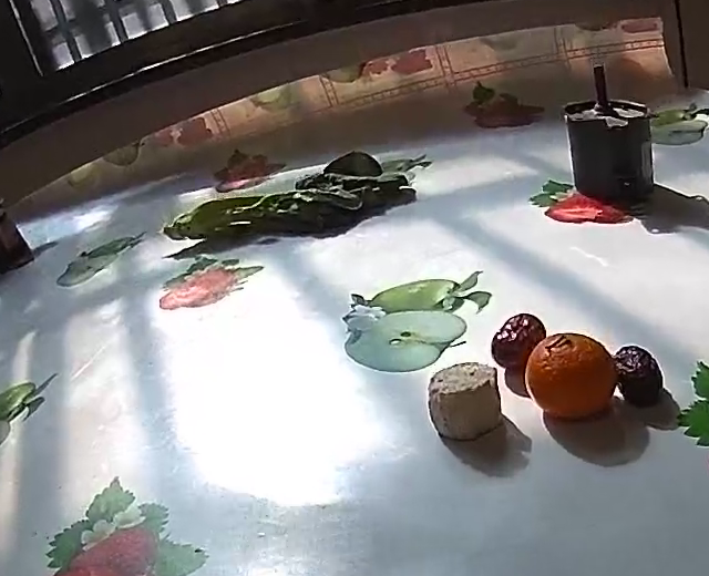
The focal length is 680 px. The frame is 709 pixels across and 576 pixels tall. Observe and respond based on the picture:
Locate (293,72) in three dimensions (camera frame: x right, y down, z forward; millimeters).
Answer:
(-113, -431, 1292)

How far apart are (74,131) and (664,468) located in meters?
1.35

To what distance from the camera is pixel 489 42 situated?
0.67m

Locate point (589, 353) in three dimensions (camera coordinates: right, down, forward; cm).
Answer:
(8.8, 2.1, 24.4)

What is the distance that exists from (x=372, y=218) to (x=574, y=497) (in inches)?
11.99

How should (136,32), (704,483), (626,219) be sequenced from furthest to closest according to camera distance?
(136,32) > (626,219) > (704,483)

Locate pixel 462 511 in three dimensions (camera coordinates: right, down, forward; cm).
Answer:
(3.8, 7.5, 22.2)

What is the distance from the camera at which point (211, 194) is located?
66.8 centimetres

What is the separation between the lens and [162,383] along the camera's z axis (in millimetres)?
351

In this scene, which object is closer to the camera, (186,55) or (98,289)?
(98,289)

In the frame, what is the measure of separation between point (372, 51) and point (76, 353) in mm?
1024

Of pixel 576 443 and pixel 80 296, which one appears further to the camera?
pixel 80 296

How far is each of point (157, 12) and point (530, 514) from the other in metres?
1.44

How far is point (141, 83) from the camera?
4.225 ft

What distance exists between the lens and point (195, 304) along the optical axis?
0.43 m

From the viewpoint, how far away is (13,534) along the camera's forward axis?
27.0 centimetres

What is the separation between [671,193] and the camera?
0.43 metres

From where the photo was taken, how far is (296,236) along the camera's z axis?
495mm

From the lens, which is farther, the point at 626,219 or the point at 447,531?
the point at 626,219

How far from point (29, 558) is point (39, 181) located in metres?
1.26

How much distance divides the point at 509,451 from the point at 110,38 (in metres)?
1.44

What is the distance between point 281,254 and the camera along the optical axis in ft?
1.55

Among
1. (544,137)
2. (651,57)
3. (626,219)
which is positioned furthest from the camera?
(651,57)
